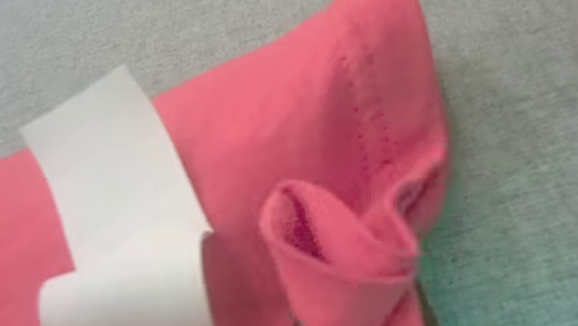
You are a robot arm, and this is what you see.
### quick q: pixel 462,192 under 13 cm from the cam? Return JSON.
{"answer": true}

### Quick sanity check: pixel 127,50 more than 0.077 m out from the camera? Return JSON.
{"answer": true}

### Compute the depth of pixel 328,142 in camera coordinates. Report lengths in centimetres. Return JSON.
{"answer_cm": 10.0}

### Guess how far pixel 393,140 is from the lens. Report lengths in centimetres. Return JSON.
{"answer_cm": 10.2}

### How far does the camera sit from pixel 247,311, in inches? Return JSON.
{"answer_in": 3.7}

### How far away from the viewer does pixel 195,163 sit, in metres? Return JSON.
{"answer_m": 0.105}

